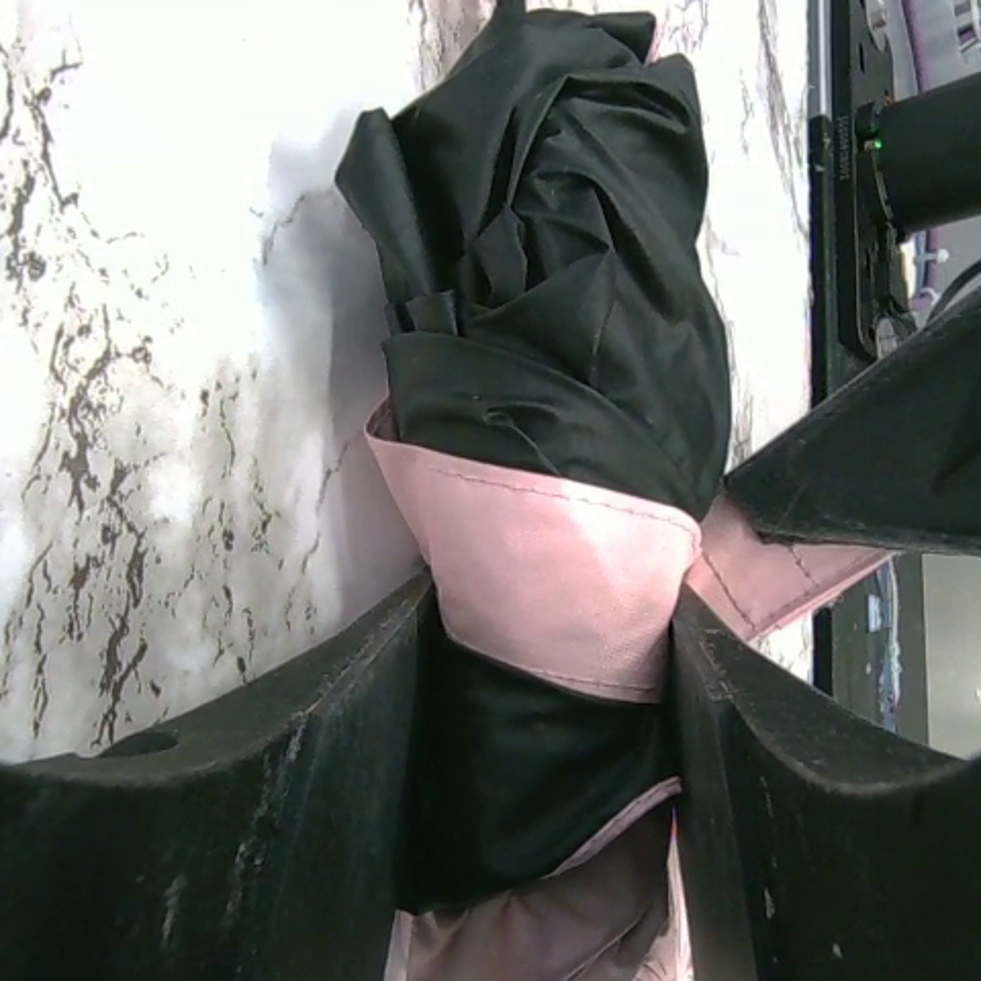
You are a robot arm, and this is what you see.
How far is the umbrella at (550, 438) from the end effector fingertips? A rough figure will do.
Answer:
around 44 mm
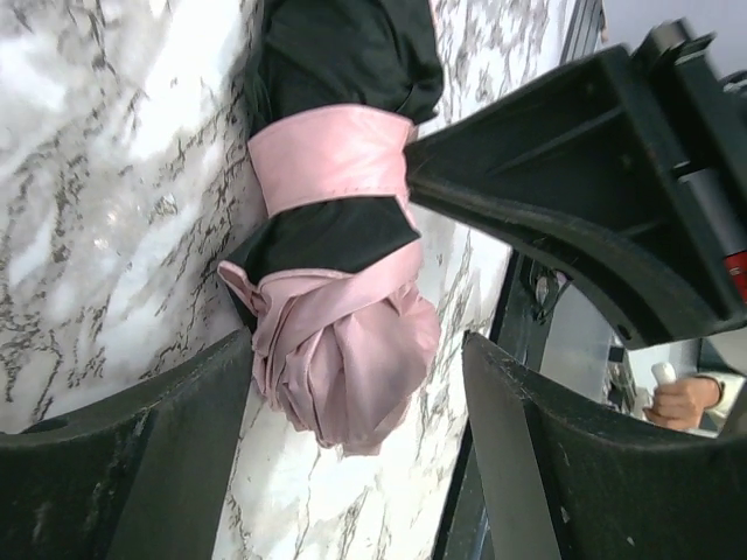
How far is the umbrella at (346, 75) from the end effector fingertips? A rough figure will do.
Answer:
around 87 mm
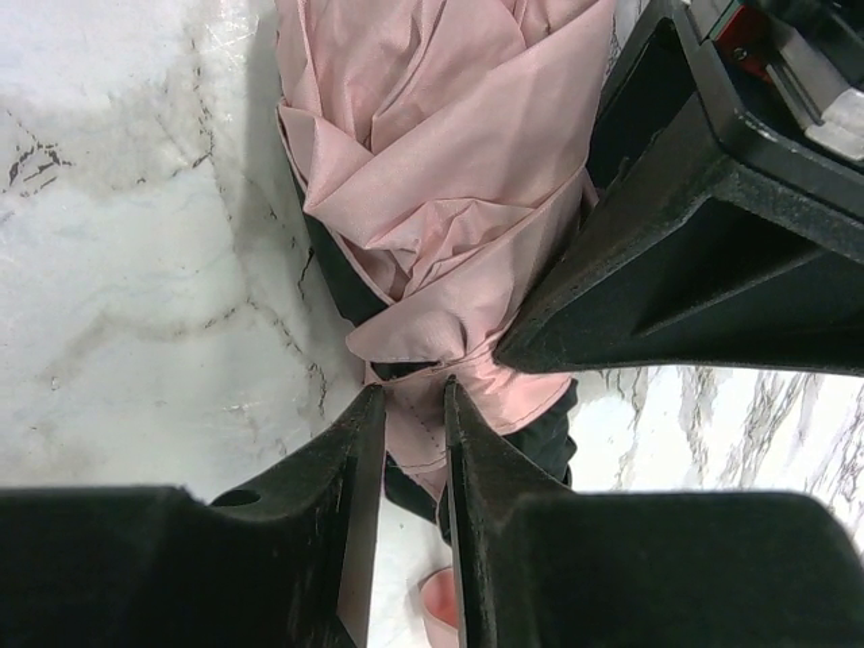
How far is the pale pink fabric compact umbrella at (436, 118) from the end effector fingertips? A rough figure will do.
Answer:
around 74 mm
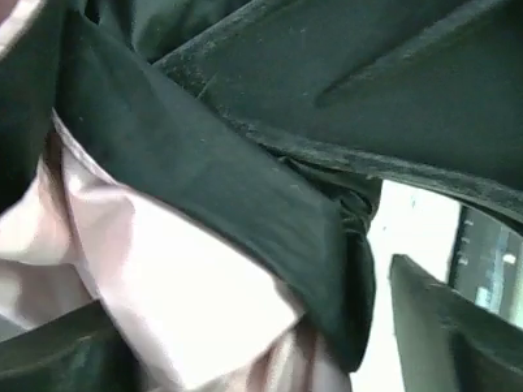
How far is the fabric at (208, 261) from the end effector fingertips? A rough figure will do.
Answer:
around 56 mm
